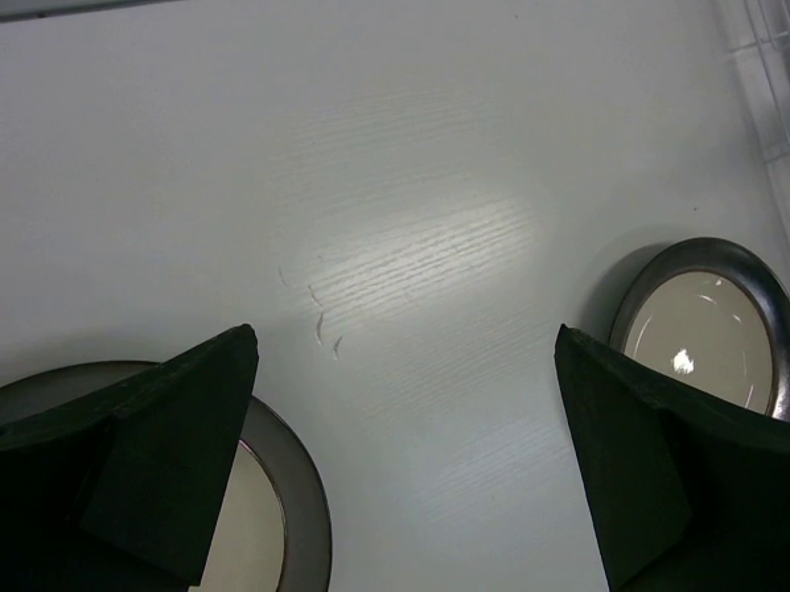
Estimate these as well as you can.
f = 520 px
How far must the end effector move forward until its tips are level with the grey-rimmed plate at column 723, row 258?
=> 7.9 inches
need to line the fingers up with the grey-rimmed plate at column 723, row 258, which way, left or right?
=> right
